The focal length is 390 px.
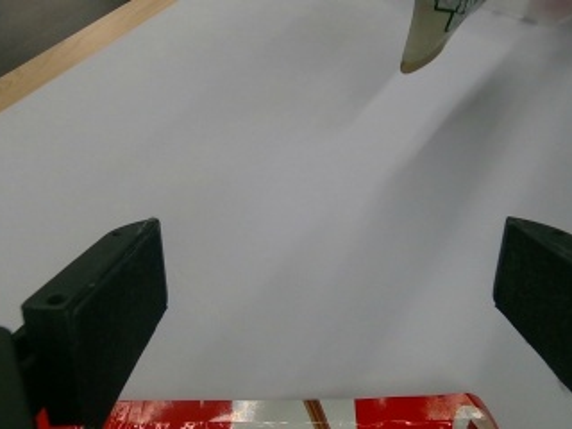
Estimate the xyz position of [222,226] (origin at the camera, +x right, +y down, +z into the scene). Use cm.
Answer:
(-4.0, 0.7, 24.9)

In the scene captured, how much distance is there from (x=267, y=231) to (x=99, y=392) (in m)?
0.18

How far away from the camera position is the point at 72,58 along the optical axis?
0.41 metres

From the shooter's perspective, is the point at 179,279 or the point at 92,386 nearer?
the point at 92,386

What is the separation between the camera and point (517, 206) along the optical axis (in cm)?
23.9

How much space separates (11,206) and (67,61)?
0.20 m

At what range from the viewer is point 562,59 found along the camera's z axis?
1.018ft

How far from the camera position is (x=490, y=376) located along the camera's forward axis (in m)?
0.19

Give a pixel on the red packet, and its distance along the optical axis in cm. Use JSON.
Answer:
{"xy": [311, 412], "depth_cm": 17.7}

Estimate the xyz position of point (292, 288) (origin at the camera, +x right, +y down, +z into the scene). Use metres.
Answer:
(0.004, 0.042, 0.221)

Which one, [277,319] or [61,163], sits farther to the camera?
[61,163]

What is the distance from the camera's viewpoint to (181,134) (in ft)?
0.98

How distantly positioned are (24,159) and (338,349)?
273 millimetres

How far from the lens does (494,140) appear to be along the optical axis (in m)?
0.27

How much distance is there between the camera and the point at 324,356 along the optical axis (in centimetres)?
19.9

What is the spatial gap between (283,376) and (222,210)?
112 mm

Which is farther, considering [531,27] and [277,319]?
[531,27]

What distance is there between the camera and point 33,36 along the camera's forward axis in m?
1.56
